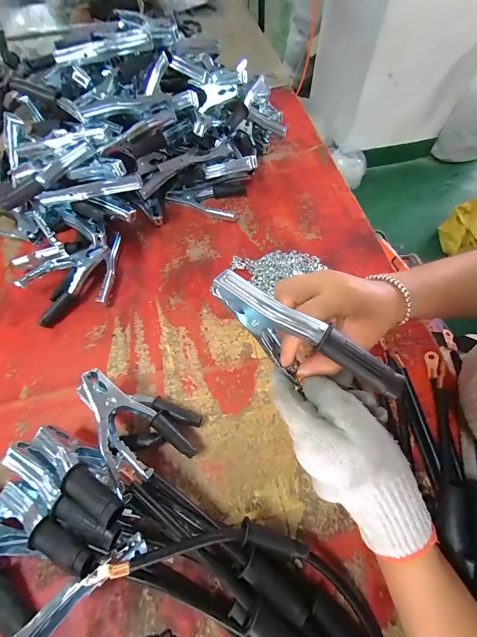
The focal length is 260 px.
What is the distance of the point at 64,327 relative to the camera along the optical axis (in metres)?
0.385

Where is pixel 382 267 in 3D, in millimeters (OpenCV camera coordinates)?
(229, -81, 413)

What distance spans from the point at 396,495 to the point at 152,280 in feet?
1.267

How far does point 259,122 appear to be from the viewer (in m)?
0.522

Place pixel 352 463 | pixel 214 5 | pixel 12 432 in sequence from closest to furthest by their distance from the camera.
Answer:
pixel 352 463 → pixel 12 432 → pixel 214 5

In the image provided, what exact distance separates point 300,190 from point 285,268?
0.662 feet

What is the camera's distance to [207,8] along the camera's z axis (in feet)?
3.315

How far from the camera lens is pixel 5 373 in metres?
0.357

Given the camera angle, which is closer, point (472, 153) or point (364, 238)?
point (364, 238)

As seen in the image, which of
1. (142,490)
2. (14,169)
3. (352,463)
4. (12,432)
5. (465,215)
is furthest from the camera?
(465,215)

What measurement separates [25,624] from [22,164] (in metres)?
0.539

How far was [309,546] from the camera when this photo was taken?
260 millimetres

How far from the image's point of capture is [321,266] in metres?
0.407

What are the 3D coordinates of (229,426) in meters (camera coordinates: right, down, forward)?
(-0.011, 0.130, 0.313)

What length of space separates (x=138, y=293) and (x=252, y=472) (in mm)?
296

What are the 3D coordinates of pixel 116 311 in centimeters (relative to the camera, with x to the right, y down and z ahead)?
(-18.4, -1.0, 39.1)

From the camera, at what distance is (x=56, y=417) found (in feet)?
1.071

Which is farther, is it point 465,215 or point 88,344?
point 465,215

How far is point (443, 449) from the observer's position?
0.289 m

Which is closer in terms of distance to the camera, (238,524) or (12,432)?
(238,524)

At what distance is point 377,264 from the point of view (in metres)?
0.417

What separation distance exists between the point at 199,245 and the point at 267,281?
5.61 inches

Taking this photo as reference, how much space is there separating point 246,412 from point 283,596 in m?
0.157
